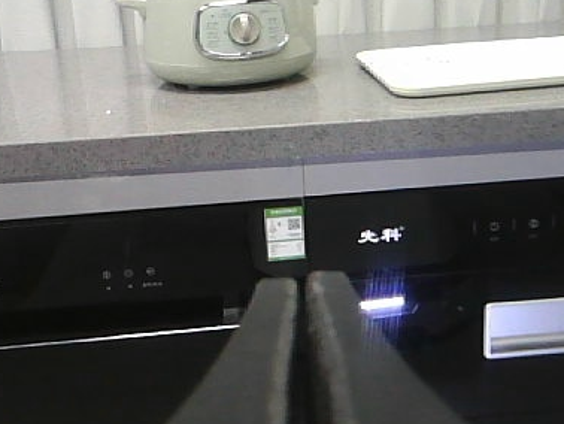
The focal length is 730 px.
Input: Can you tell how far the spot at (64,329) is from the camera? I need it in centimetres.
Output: About 86.5 cm.
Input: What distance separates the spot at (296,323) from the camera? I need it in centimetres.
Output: I'd say 10.1 cm.
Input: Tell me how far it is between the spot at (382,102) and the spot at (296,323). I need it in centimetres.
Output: Estimated: 78.2 cm.
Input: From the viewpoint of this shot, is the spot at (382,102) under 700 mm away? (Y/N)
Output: N
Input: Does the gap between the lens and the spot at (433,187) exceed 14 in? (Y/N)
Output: Y
